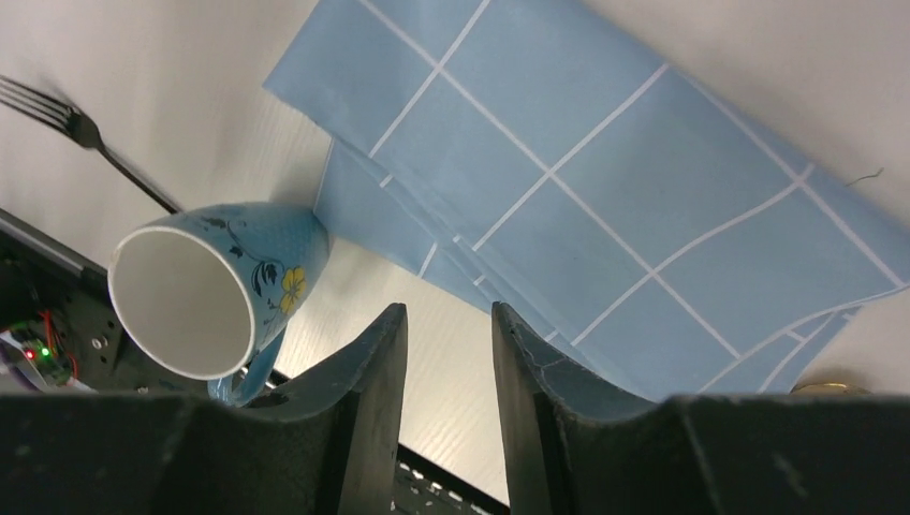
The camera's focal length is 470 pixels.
Question: Euclidean distance, fingertips → the mug near <204, 289>?
Answer: About 18.3 cm straight-line.

